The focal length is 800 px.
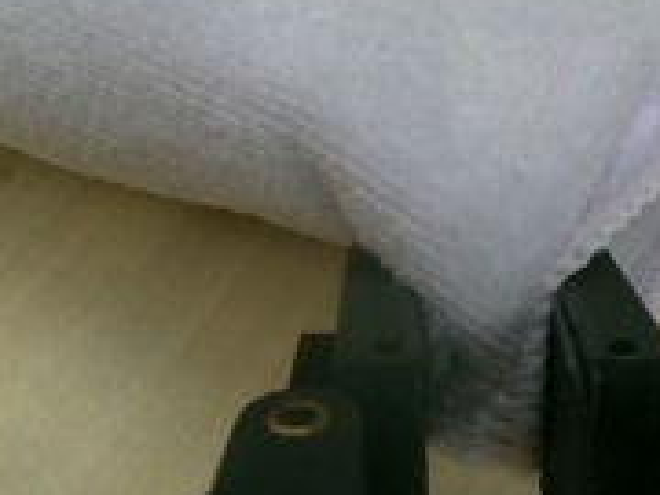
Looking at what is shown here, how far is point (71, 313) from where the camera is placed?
12.8 centimetres

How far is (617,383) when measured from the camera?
0.242 ft

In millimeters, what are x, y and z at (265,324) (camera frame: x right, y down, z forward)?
(-10, 13, 133)

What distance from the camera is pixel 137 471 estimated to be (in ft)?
0.393

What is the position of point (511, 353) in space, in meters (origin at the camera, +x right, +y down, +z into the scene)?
(0.021, 0.012, 0.092)

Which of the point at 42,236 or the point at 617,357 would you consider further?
the point at 42,236

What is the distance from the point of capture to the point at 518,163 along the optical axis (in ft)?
0.308

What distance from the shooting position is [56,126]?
9.9 cm

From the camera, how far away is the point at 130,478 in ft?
0.392

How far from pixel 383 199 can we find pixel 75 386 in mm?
61

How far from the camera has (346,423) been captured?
69 millimetres

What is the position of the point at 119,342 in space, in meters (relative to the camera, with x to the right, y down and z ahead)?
(-0.033, 0.015, 0.128)

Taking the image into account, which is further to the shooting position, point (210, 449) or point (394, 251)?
point (210, 449)

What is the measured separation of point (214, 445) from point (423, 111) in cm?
6.2

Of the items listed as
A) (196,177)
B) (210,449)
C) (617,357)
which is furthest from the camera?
(210,449)

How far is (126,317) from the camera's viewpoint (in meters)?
0.130

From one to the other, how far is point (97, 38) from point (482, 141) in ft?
0.152

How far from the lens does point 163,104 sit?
0.309 ft

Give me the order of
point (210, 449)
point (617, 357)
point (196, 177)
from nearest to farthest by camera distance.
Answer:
point (617, 357)
point (196, 177)
point (210, 449)

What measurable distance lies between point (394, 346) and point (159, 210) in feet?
0.230

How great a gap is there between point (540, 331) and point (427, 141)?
26 millimetres

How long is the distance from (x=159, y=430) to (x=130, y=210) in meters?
0.038

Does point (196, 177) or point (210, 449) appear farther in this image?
point (210, 449)
